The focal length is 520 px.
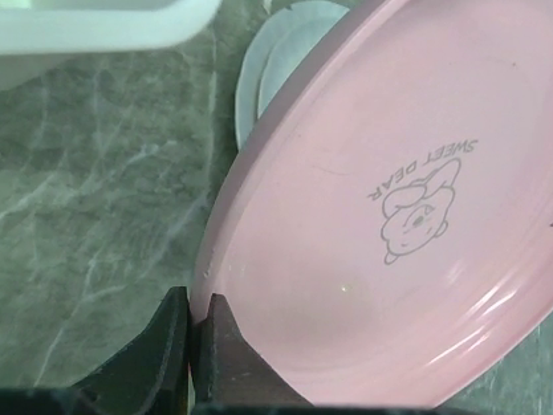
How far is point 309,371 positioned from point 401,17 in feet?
0.41

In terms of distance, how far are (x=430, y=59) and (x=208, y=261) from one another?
0.269ft

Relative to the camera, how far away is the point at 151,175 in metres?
0.35

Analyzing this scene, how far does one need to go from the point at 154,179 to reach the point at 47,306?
0.11 meters

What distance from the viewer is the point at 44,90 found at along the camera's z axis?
1.001ft

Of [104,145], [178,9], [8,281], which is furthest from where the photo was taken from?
[104,145]

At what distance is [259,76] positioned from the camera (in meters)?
0.37

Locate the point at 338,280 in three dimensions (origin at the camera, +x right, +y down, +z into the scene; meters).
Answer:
(0.021, 0.025, 0.180)

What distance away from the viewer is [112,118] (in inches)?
13.15

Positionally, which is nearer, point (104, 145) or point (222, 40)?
point (104, 145)

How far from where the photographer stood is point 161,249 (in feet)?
1.15

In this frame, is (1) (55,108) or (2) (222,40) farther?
(2) (222,40)

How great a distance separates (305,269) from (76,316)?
0.20 metres

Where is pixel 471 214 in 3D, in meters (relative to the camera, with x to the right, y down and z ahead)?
(0.074, 0.003, 0.206)

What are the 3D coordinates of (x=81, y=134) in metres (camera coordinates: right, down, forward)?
(-0.123, -0.046, 0.319)

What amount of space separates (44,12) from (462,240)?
0.17m

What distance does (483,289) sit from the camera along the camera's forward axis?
0.23 m

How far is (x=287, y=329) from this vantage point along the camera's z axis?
0.17m

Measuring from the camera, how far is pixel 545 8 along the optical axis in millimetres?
155

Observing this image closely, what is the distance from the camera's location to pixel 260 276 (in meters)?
0.15

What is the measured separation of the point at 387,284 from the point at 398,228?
2.7cm

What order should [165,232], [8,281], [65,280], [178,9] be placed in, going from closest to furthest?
[178,9] → [8,281] → [65,280] → [165,232]

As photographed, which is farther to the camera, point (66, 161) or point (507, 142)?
point (66, 161)
